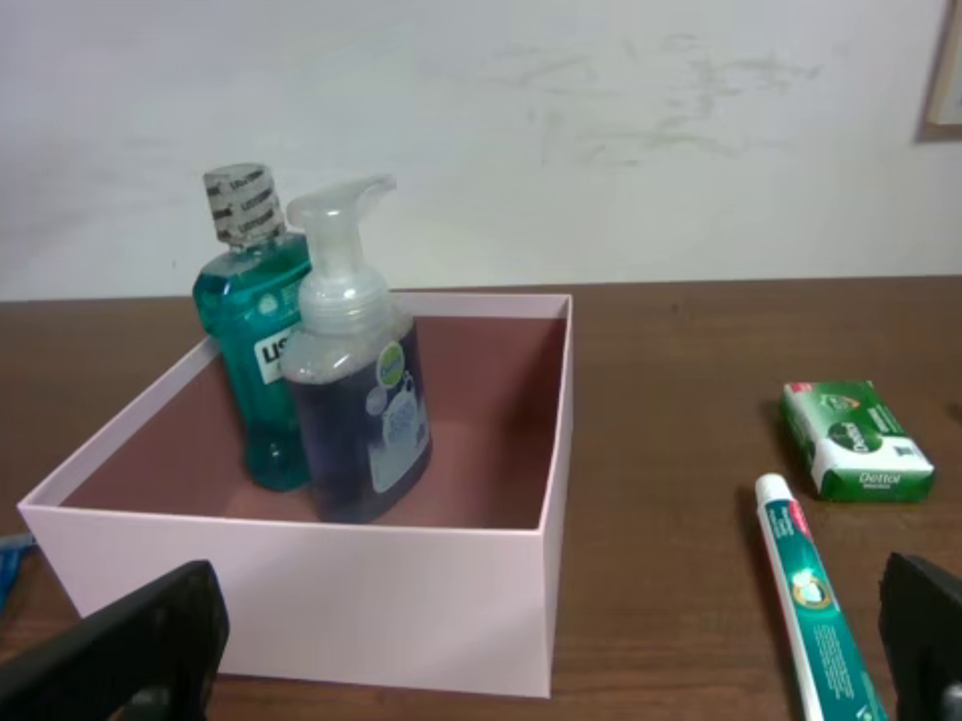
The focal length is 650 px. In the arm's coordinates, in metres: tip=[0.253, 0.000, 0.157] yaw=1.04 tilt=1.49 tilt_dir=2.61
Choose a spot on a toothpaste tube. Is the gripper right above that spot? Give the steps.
Toothpaste tube: pixel (836, 689)
Spot straight below the gripper: below the picture
Offset right in the picture ≈ 0.109 m
Offset up in the picture ≈ 0.086 m
Picture right, in the arm's axes = (cos(yaw), sin(yaw)) = (cos(1.04), sin(1.04)) = (0.506, 0.862)
Picture up, in the arm's axes = (-sin(yaw), cos(yaw)) = (-0.862, 0.506)
Move = offset right * picture right + offset up * picture up = 0.109 * (0.506, 0.862) + 0.086 * (-0.862, 0.506) = (-0.019, 0.137) m
Target = tip + move = (0.253, 0.000) + (-0.019, 0.137) = (0.234, 0.137) m
Distance to move = sqrt((-0.019)^2 + 0.137^2) = 0.138 m
Lined up (within 0.02 m)? 0.138 >= 0.02, so no
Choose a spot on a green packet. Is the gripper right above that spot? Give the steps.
Green packet: pixel (864, 457)
Spot straight below the gripper: below the picture
Offset right in the picture ≈ 0.169 m
Offset up in the picture ≈ 0.209 m
Picture right, in the arm's axes = (cos(yaw), sin(yaw)) = (cos(1.04), sin(1.04)) = (0.506, 0.862)
Picture up, in the arm's axes = (-sin(yaw), cos(yaw)) = (-0.862, 0.506)
Move = offset right * picture right + offset up * picture up = 0.169 * (0.506, 0.862) + 0.209 * (-0.862, 0.506) = (-0.095, 0.251) m
Target = tip + move = (0.253, 0.000) + (-0.095, 0.251) = (0.158, 0.251) m
Distance to move = sqrt((-0.095)^2 + 0.251^2) = 0.268 m
Lined up (within 0.02 m)? 0.268 >= 0.02, so no
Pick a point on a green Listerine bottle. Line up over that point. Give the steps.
Green Listerine bottle: pixel (249, 279)
Spot straight below the gripper: below the picture
Offset right in the picture ≈ -0.142 m
Offset up in the picture ≈ 0.228 m
Picture right, in the arm's axes = (cos(yaw), sin(yaw)) = (cos(1.04), sin(1.04)) = (0.506, 0.862)
Picture up, in the arm's axes = (-sin(yaw), cos(yaw)) = (-0.862, 0.506)
Move = offset right * picture right + offset up * picture up = -0.142 * (0.506, 0.862) + 0.228 * (-0.862, 0.506) = (-0.268, -0.007) m
Target = tip + move = (0.253, 0.000) + (-0.268, -0.007) = (-0.015, -0.007) m
Distance to move = sqrt((-0.268)^2 + (-0.007)^2) = 0.268 m
Lined up already (within 0.02 m)? 0.268 >= 0.02, so no
